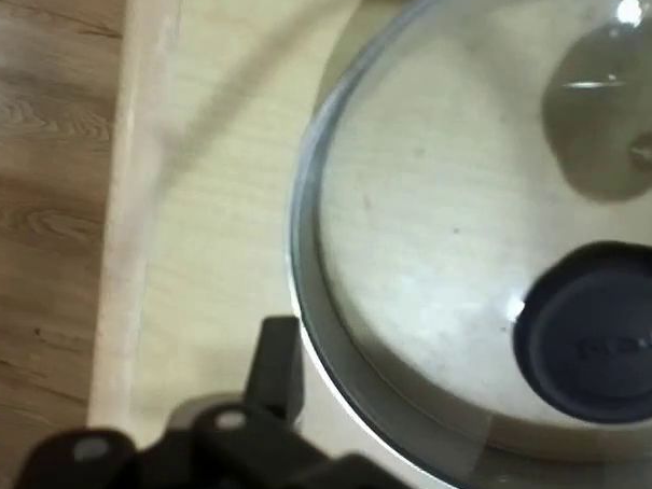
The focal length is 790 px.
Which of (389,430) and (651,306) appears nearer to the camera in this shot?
(651,306)

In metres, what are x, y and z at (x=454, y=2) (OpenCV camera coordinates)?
(0.042, -0.078, 0.256)

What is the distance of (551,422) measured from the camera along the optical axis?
307 millimetres

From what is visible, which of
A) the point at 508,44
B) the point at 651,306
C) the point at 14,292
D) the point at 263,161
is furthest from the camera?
the point at 14,292

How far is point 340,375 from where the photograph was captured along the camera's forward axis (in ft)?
0.961

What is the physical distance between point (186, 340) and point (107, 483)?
0.230 meters

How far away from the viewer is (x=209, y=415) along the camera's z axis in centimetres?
11.6

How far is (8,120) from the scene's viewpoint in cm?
119.9

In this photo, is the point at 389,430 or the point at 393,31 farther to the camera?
the point at 389,430

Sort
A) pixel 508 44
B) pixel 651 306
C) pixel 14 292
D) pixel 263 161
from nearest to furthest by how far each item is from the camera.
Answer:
pixel 651 306 → pixel 508 44 → pixel 263 161 → pixel 14 292

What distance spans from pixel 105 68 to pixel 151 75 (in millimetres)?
905

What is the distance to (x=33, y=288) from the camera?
130.4 centimetres

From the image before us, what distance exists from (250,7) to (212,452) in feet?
0.640

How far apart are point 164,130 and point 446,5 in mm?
111

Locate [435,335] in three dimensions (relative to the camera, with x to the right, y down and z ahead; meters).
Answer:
(0.043, 0.035, 0.303)

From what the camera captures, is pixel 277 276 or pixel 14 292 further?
pixel 14 292

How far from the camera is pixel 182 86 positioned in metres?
0.287

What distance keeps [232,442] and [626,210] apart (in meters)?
0.201

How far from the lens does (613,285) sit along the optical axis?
196 mm

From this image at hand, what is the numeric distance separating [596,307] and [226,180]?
0.149 metres

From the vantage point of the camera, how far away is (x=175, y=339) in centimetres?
33.0

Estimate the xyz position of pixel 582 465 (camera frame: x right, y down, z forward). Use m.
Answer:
(0.102, 0.088, 0.307)

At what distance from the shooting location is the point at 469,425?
0.316 meters
